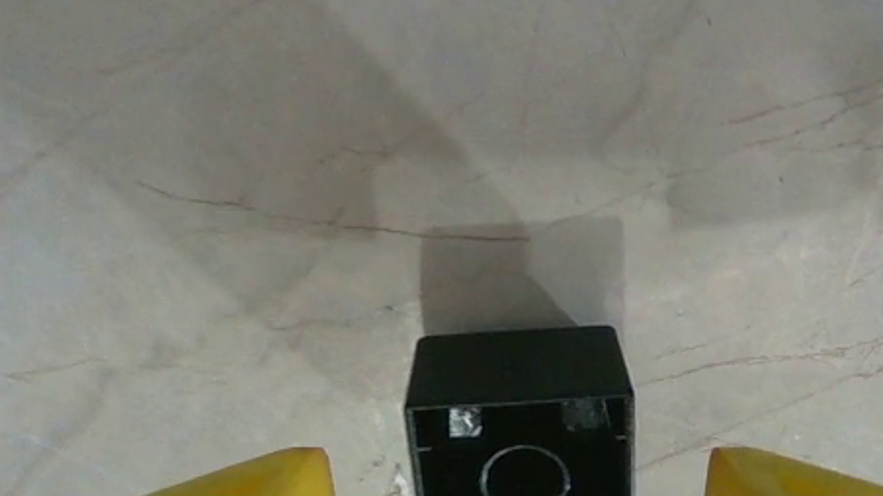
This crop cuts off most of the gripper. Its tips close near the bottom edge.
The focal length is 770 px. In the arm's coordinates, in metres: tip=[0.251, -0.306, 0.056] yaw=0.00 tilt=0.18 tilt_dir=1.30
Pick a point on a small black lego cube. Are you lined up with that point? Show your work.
Small black lego cube: pixel (516, 413)
Where the gripper would land: (513, 427)
Error right in the picture ≈ 0.000 m
Error up in the picture ≈ 0.002 m
Picture right, in the arm's axes = (cos(yaw), sin(yaw)) = (cos(0.00), sin(0.00)) = (1.000, 0.000)
Picture up, in the arm's axes = (-sin(yaw), cos(yaw)) = (0.000, 1.000)
Move = error right · picture right + error up · picture up = 0.000 · (1.000, 0.000) + 0.002 · (0.000, 1.000) = (0.000, 0.002) m
New position = tip + move = (0.251, -0.306) + (0.000, 0.002) = (0.251, -0.304) m
Distance to move = √(0.000² + 0.002²) = 0.002 m
Lined up (within 0.02 m)? 0.002 < 0.02, so yes
